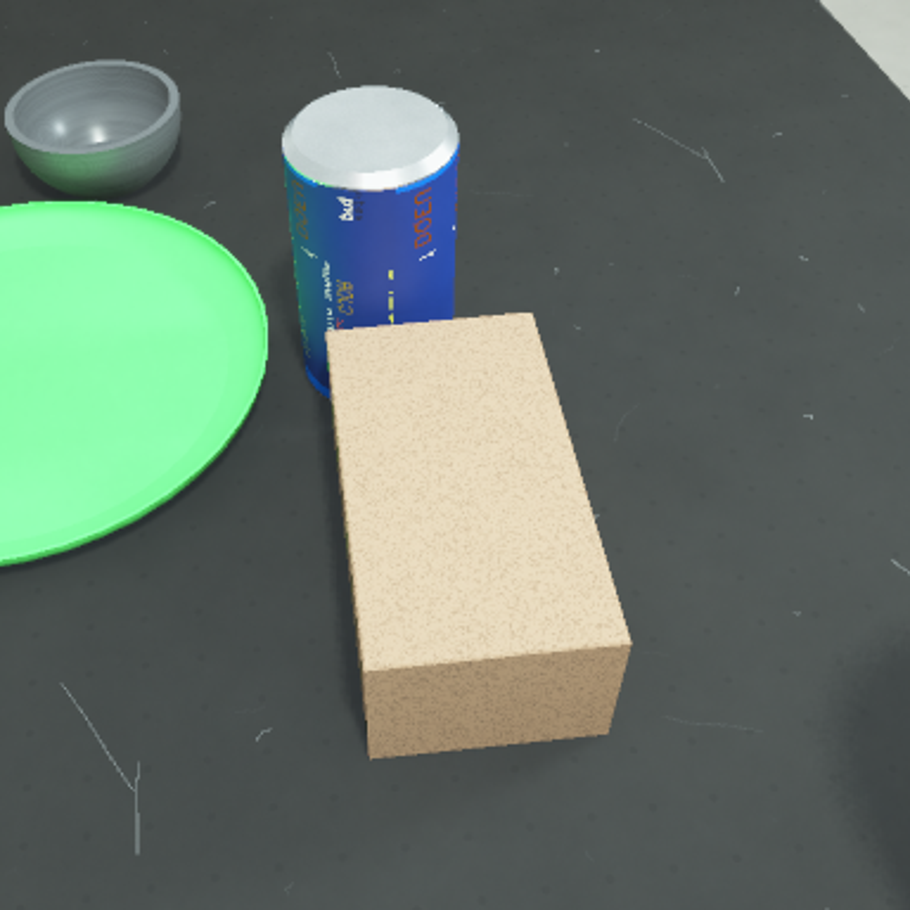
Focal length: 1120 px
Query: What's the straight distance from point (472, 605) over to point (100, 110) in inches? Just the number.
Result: 16
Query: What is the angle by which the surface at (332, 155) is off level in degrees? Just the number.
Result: 1
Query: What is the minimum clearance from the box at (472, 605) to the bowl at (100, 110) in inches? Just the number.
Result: 8
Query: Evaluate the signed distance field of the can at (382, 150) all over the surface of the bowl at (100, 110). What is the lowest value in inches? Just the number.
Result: 5
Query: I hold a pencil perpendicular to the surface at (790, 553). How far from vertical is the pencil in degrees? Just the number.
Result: 0
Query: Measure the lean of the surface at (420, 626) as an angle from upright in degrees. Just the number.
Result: 90
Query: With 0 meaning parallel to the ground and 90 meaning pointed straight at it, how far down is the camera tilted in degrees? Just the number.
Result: 48
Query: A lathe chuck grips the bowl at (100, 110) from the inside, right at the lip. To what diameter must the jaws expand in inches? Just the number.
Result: 3
